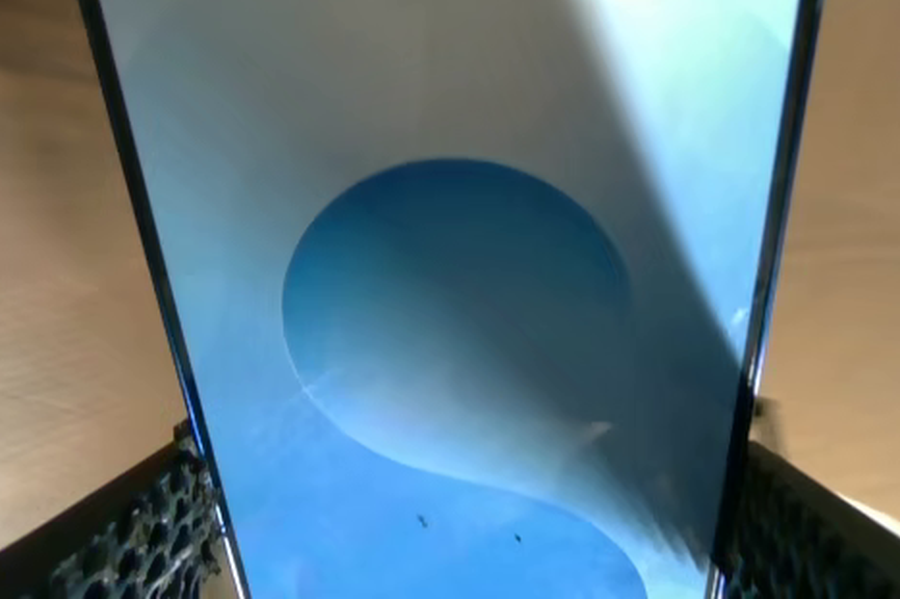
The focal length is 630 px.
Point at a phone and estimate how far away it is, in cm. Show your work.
Location: (453, 101)
Opposite edges: (145, 252), (777, 252)
Size in the image = 777 - 145 = 632 px
Real size ≈ 7.5 cm
Depth = focal length * real size / size in the image = 630 * 7.5 / 632 = 7.5 cm
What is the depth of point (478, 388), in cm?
8.1
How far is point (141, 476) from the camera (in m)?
0.078
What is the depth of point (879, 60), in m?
0.780
